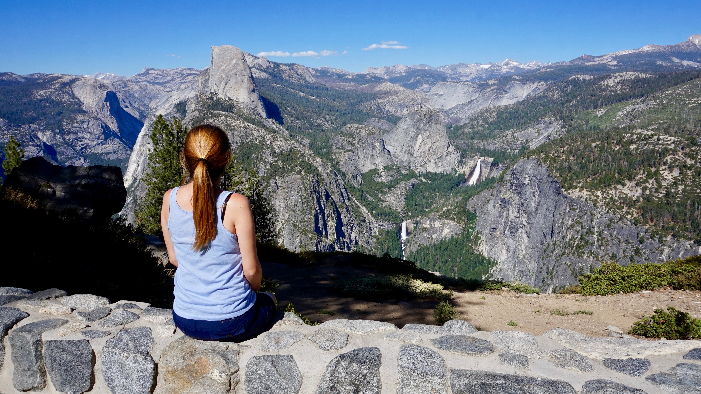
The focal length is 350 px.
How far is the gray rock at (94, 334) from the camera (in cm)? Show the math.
Edge pixels: (81, 333), (111, 333)
Physical span ≈ 38.3 cm
Apparent span = 111 - 81 = 30 px
Distance from the camera = focal length * physical span / apparent span = 350 * 38.3 / 30 = 446.8 cm
